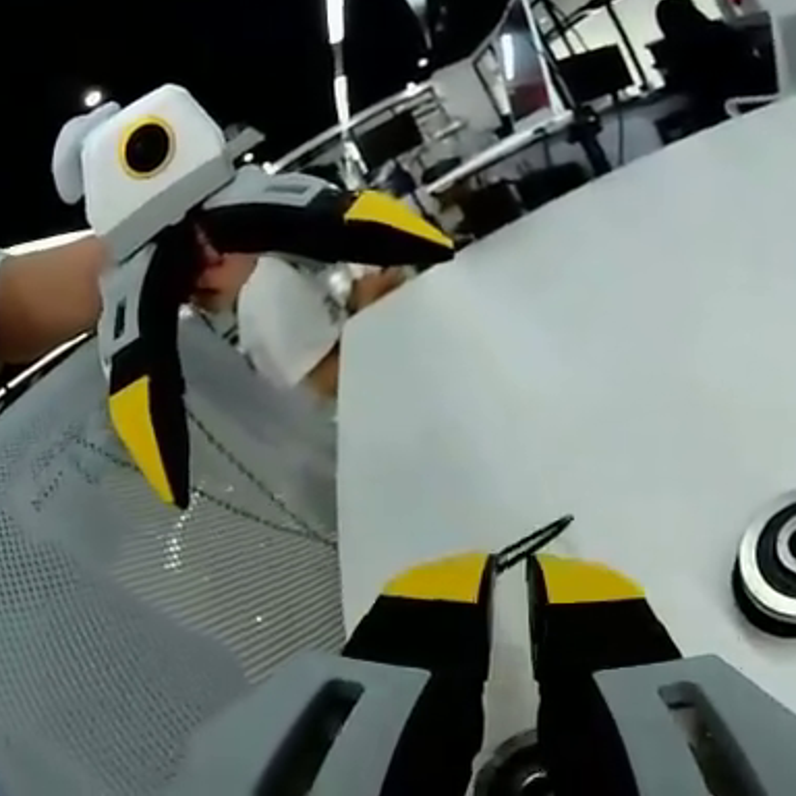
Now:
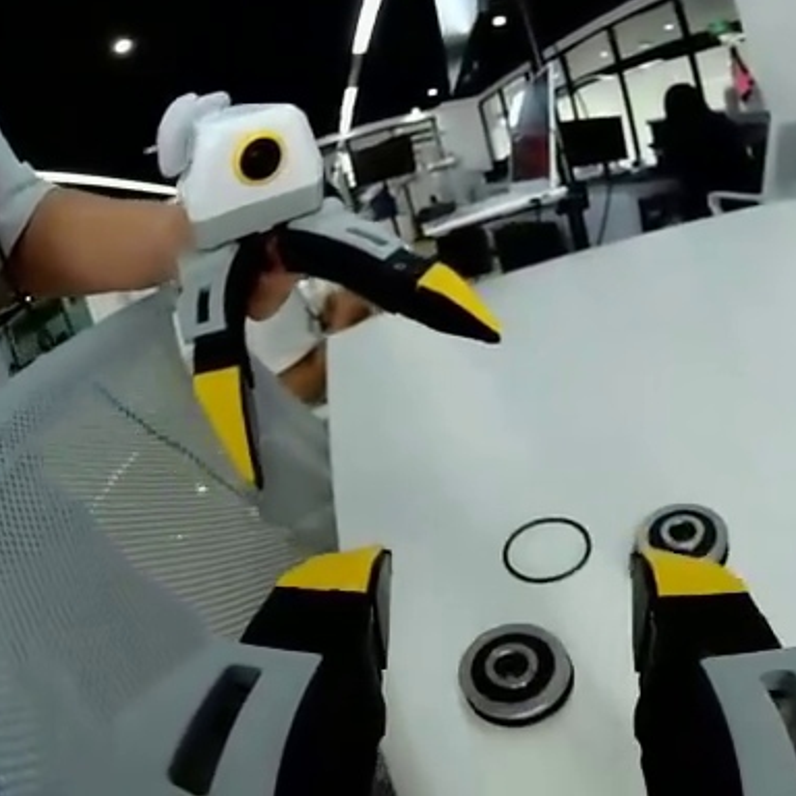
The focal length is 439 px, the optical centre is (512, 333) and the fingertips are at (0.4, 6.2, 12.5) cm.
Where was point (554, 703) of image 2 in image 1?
out of view
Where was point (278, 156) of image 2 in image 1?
[166, 139]
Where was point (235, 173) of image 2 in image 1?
[125, 171]
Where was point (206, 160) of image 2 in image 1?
[94, 170]
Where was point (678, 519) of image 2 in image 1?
out of view
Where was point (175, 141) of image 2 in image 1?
[66, 165]
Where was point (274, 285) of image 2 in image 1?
[225, 277]
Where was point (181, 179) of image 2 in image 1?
[85, 200]
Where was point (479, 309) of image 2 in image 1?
[421, 227]
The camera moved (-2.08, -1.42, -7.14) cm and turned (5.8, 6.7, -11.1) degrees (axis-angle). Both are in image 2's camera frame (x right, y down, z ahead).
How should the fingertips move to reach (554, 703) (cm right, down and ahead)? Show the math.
In image 1: out of view, so can't triangulate
Estimated depth ≈ 11.3 cm
Right of the camera ≈ 1.5 cm
Down from the camera ≈ 13.0 cm
From the fingertips = (right, down, depth) - fingertips = (1.5, 13.0, 11.3) - (0.4, 6.2, 12.5) = (1.1, 6.8, -1.2) cm
Is that point where the fingertips would close? no
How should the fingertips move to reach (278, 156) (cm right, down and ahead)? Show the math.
In image 1: (166, 139)
Lens distortion: too large to triangulate
Estimated depth ≈ 18.1 cm
Right of the camera ≈ -11.5 cm
Down from the camera ≈ -8.7 cm
From the fingertips = (right, down, depth) - fingertips = (-11.5, -8.7, 18.1) - (0.4, 6.2, 12.5) = (-11.9, -14.9, 5.6) cm
Is that point where the fingertips would close? no
